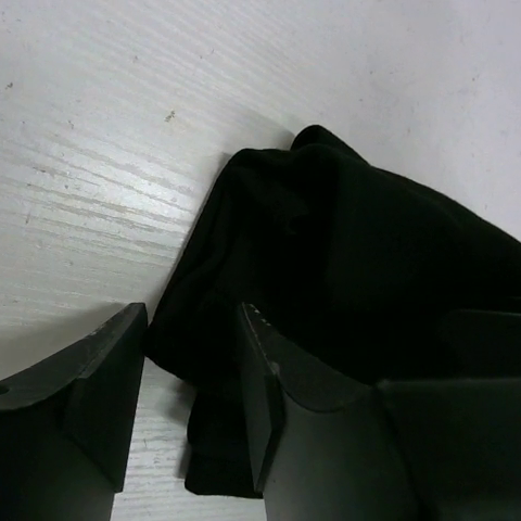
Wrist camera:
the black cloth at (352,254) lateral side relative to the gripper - Right
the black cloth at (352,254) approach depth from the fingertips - 0.029 metres
